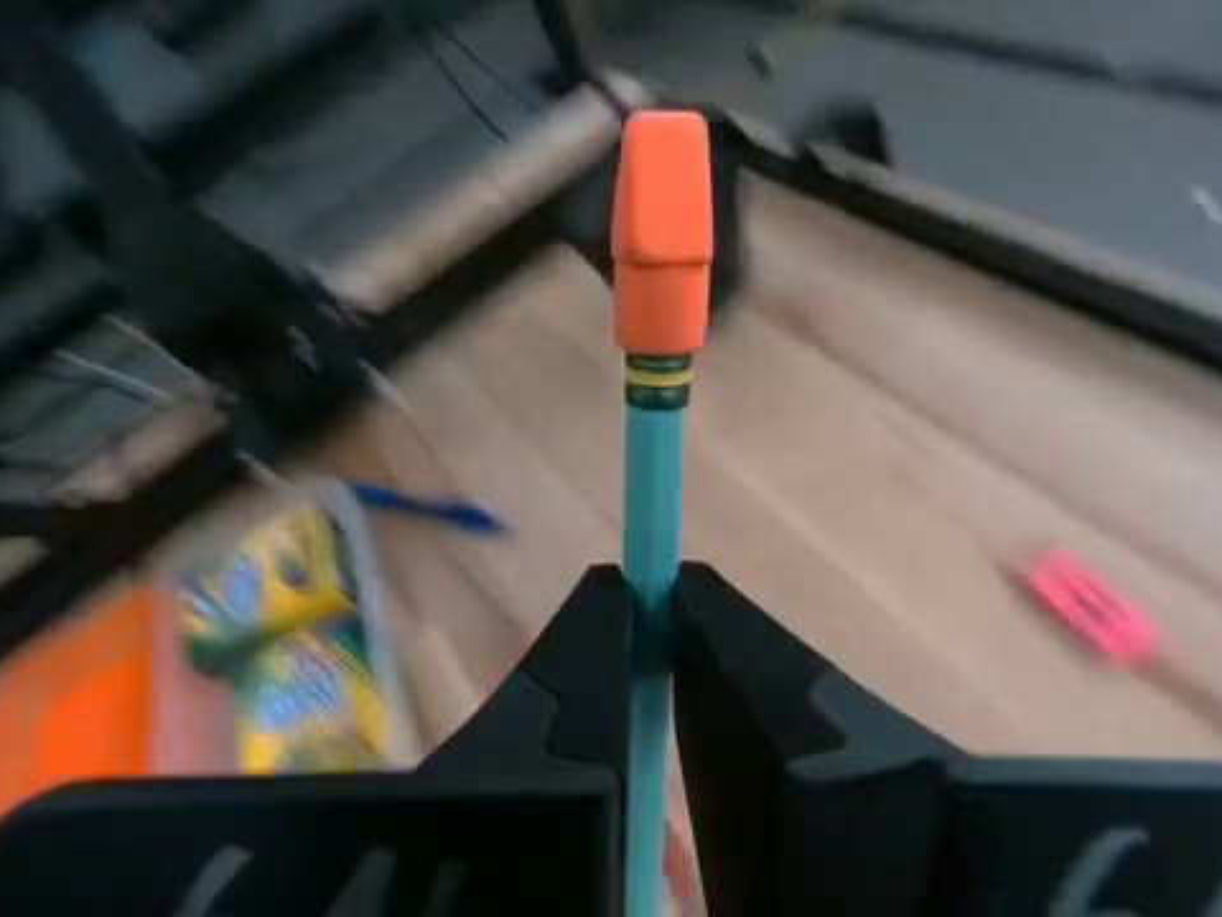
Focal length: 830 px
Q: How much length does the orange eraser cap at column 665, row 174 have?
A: 0.026 m
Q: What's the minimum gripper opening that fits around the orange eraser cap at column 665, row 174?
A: 0.010 m
